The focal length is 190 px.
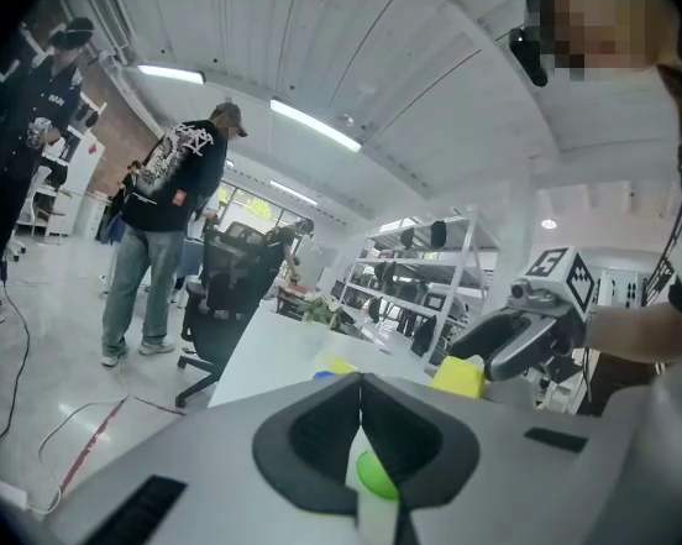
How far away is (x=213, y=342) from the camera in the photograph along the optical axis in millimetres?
865

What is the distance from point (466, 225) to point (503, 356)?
5.559ft

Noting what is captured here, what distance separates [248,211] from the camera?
187.72 inches

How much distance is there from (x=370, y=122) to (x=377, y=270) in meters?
1.86

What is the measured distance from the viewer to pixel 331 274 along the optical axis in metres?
5.14

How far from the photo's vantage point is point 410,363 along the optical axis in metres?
0.65

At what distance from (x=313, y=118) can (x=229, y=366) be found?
2439 mm

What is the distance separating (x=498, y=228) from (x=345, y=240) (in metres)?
3.76

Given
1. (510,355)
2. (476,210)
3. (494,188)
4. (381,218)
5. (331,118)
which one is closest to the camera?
(510,355)

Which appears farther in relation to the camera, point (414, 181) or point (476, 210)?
point (414, 181)

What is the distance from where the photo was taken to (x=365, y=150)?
2362 mm

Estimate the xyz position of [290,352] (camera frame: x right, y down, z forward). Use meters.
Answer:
(-0.117, 0.182, 0.401)

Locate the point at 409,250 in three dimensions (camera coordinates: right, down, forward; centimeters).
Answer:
(77.6, -26.0, 203.2)

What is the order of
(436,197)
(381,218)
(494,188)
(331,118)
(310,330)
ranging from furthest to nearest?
1. (381,218)
2. (436,197)
3. (331,118)
4. (494,188)
5. (310,330)

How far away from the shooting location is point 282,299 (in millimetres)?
2368

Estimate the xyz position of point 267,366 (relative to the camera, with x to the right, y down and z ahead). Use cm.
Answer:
(-13.6, 16.8, 30.7)

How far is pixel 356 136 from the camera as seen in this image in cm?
231.4

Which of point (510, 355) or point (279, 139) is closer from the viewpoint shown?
point (510, 355)

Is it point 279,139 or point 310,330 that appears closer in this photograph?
point 310,330

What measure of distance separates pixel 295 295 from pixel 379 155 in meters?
2.28

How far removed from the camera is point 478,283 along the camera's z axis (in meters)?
1.50

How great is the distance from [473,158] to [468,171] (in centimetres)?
23.9

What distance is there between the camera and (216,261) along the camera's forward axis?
110.7 cm
